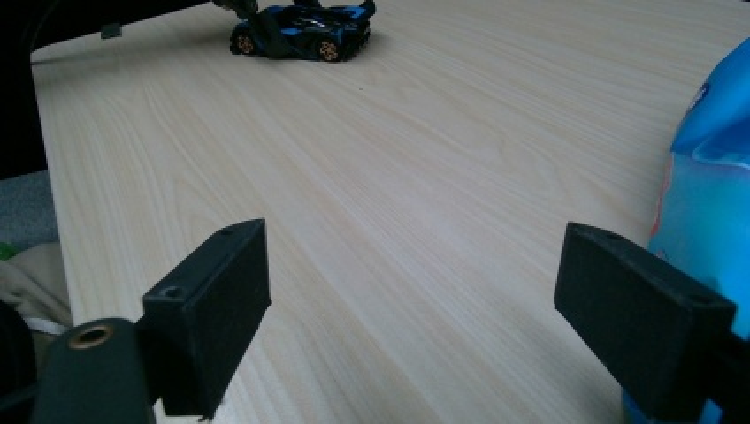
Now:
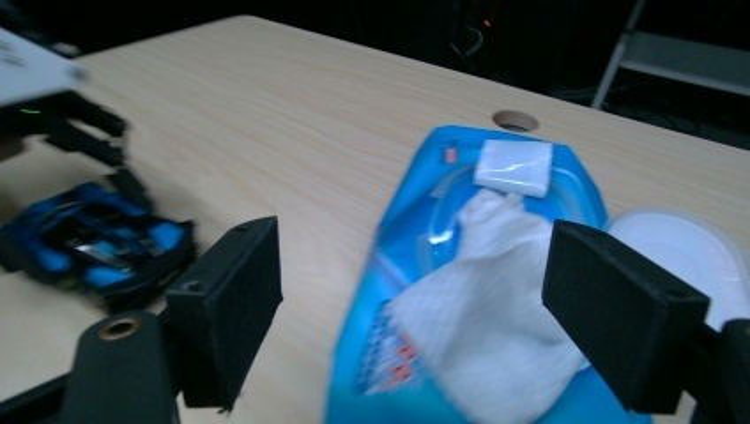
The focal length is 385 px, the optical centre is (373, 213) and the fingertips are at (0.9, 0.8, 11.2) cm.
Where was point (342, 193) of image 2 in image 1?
[574, 117]
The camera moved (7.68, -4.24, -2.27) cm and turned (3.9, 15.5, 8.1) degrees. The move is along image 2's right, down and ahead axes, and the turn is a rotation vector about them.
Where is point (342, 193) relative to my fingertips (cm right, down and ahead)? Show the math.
Match in image 1: (574, 117)
Lens distortion: small
With the camera's turn undone = (574, 117) rotated by (-3.9, -15.5, -8.1) degrees = (442, 134)
Shift in x = 442 − 342 = 100 px
Pixels from centre = 442 − 373 = 69 px
Depth = (focal length × move right − pixels from centre × move ahead) ÷ shift = (385 × 7.68 − 69 × (-2.27)) ÷ 100 = (2956.8 − (-156.63)) ÷ 100 = 3113.43 ÷ 100 = 31.1 cm
Right of the camera = (x − centre x) × depth ÷ focal length = (342 − 373) × 31.1 ÷ 385 = -2.5 cm
Down from the camera = (y − centre y) × depth ÷ focal length = (193 − 213) × 31.1 ÷ 385 = -1.6 cm
Offset = (right, down, depth) − fingertips = (-2.5, -1.6, 31.1) − (0.9, 0.8, 11.2) = (-3.4, -2.4, 19.9) cm
Between the fingers? no
